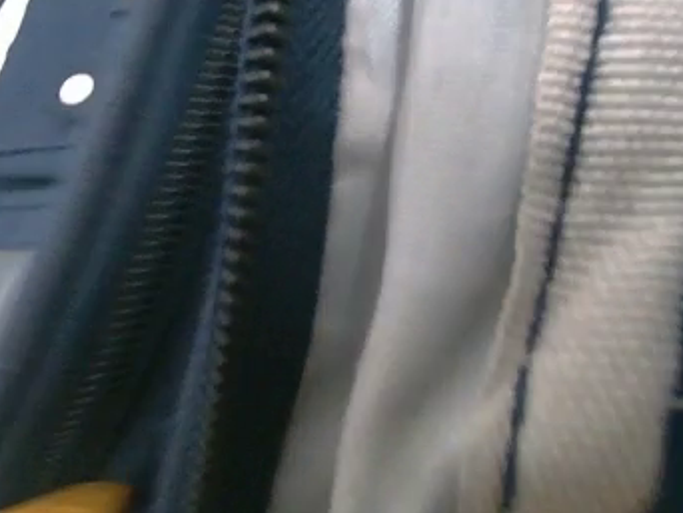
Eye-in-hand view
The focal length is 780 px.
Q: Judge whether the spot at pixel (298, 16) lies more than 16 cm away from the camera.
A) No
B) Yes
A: A
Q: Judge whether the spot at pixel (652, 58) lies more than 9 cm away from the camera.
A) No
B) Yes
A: A
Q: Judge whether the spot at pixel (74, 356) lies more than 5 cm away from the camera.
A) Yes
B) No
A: A
